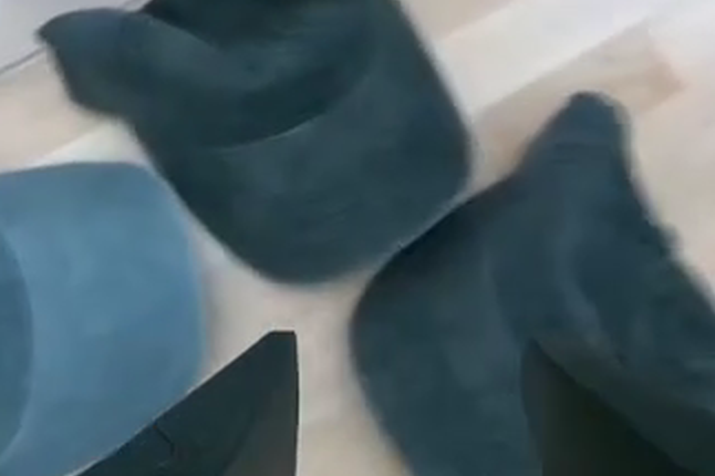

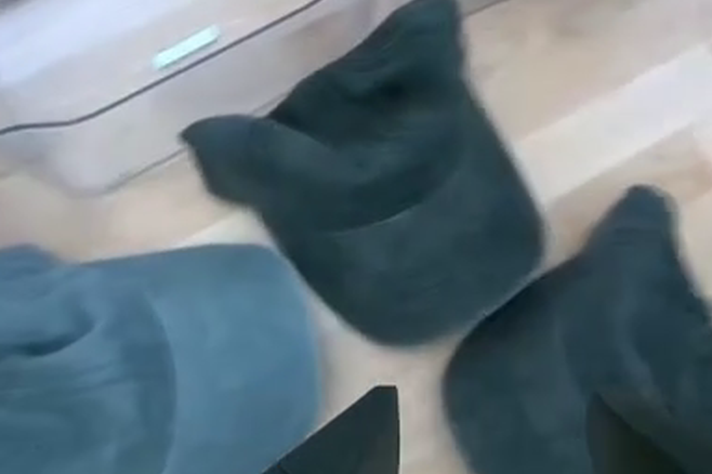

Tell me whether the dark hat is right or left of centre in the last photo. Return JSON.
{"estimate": "right"}
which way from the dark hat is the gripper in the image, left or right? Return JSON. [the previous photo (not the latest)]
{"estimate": "left"}
